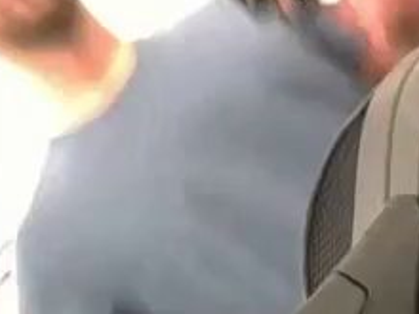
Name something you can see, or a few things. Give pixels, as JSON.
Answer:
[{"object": "blue shirt", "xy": [180, 206]}]

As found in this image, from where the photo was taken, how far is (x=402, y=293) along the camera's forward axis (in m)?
0.065

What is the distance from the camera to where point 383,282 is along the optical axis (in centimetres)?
6.8

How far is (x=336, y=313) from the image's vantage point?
63 mm

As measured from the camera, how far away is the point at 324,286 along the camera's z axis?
6.9cm

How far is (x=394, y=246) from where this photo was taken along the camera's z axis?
7.8 cm

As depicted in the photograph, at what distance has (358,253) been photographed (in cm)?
7.7

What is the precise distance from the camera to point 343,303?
6.5 centimetres

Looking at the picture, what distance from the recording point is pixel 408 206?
0.092m
